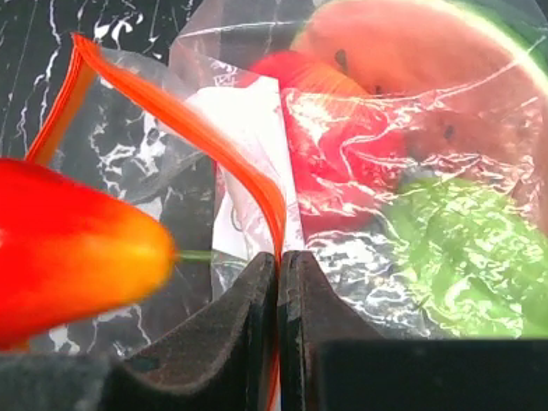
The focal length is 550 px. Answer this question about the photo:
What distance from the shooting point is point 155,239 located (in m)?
0.183

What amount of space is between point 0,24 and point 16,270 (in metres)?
0.235

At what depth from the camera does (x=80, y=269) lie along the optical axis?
0.169 meters

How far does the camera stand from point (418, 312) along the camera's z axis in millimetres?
208

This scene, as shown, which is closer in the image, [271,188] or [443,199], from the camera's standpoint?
[271,188]

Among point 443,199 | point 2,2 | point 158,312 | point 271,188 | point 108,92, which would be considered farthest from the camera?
point 2,2

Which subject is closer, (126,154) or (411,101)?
(411,101)

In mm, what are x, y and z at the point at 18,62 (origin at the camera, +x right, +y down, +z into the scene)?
(-149, -84, 329)

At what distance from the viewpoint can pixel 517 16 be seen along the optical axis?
256mm

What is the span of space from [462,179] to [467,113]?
28 millimetres

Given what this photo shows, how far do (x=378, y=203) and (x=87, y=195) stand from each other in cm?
10.2

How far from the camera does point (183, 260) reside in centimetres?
28.0

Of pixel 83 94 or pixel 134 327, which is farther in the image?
pixel 83 94

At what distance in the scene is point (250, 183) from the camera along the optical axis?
158 mm

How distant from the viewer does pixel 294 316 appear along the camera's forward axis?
0.331ft

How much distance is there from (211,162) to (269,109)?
116mm

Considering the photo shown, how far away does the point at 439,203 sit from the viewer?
208 millimetres

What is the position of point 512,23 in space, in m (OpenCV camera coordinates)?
(0.115, -0.088, 0.256)

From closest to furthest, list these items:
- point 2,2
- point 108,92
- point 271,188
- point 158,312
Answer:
1. point 271,188
2. point 158,312
3. point 108,92
4. point 2,2

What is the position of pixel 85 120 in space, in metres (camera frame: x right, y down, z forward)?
(-0.103, -0.047, 0.310)

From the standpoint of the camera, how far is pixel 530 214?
209 mm

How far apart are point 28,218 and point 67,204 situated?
12mm

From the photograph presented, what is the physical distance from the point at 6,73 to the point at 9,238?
205 millimetres
